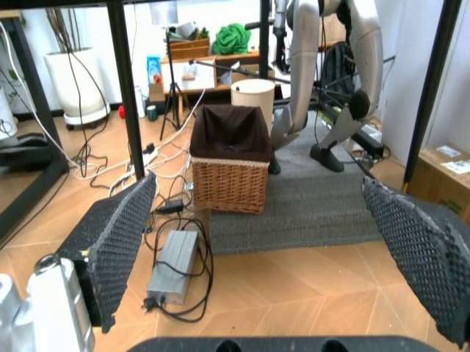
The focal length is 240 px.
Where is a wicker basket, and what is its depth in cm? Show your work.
Position in the image: (229, 185)
Edges: (195, 182), (265, 188)
Apparent span = √((265 − 195)² + (188 − 182)²) = 70 px
True span ≈ 28.5 cm
Depth = focal length × true span / apparent span = 240 × 28.5 / 70 = 97.7 cm
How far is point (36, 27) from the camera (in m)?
2.243
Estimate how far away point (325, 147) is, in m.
1.236
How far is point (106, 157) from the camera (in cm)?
173.4
